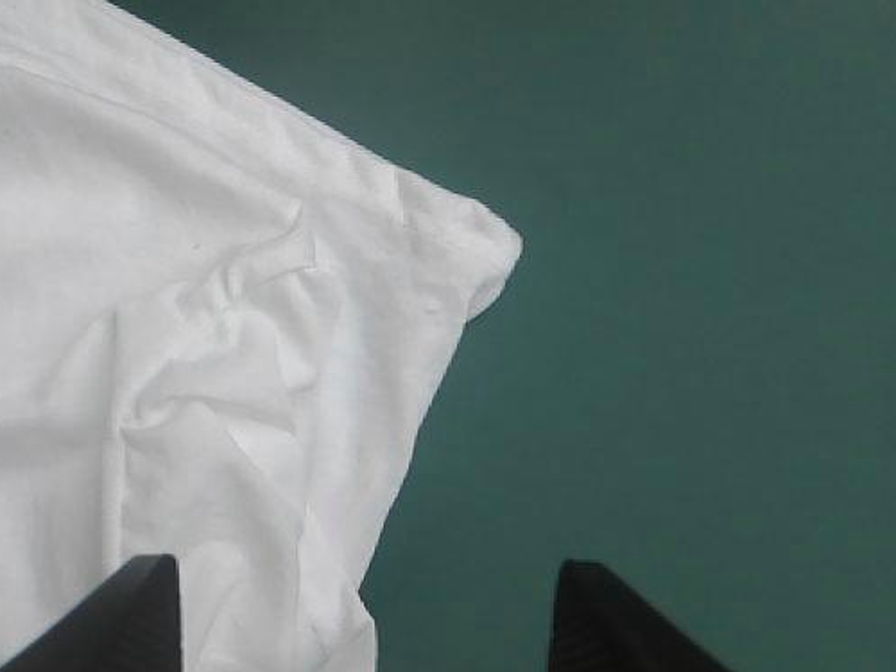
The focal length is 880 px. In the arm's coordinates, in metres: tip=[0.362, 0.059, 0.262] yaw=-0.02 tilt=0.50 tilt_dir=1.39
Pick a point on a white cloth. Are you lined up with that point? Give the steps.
White cloth: pixel (115, 312)
Going straight down, the gripper lands at: (313, 552)
Offset right in the image ≈ -0.065 m
Offset up in the image ≈ 0.074 m
Image right, in the arm's axes = (cos(yaw), sin(yaw)) = (cos(-0.02), sin(-0.02)) = (1.000, -0.020)
Image up, in the arm's axes = (-sin(yaw), cos(yaw)) = (0.020, 1.000)
Move = offset right · image right + offset up · image up = -0.065 · (1.000, -0.020) + 0.074 · (0.020, 1.000) = (-0.064, 0.075) m
New position = tip + move = (0.362, 0.059) + (-0.064, 0.075) = (0.298, 0.134) m
Distance to move = √((-0.064)² + 0.075²) = 0.099 m
Lined up (within 0.02 m)? 0.099 ≥ 0.02, so no
